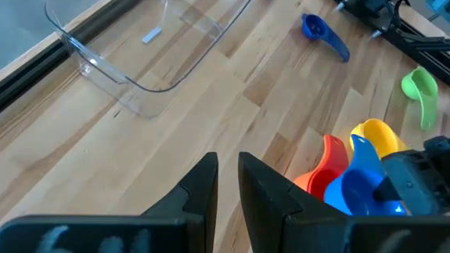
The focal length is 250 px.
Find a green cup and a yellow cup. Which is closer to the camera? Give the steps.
Green cup: pixel (419, 84), depth ≈ 54.7 cm
Yellow cup: pixel (373, 129), depth ≈ 44.1 cm
Depths: 44.1 < 54.7
Closer: yellow cup
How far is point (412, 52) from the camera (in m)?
0.595
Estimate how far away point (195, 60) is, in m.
0.426
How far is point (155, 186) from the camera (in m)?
0.337
